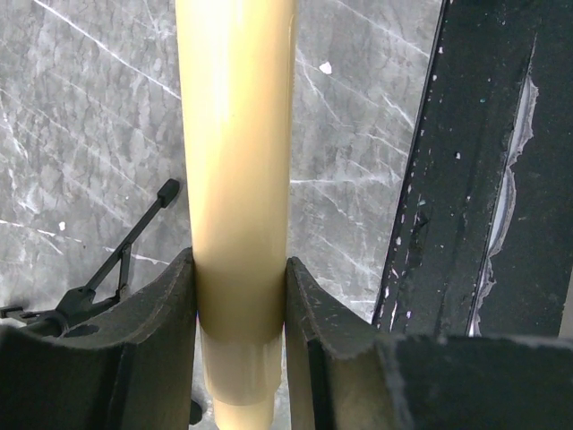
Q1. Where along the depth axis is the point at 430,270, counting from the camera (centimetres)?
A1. 28.0 cm.

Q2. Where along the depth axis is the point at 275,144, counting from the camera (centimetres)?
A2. 11.2 cm.

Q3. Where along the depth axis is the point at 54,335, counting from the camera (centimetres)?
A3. 20.4 cm.

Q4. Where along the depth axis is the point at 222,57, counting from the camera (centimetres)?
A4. 9.9 cm.

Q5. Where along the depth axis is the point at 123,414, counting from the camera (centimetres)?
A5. 5.9 cm.

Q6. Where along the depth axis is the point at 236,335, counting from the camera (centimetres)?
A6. 12.7 cm.

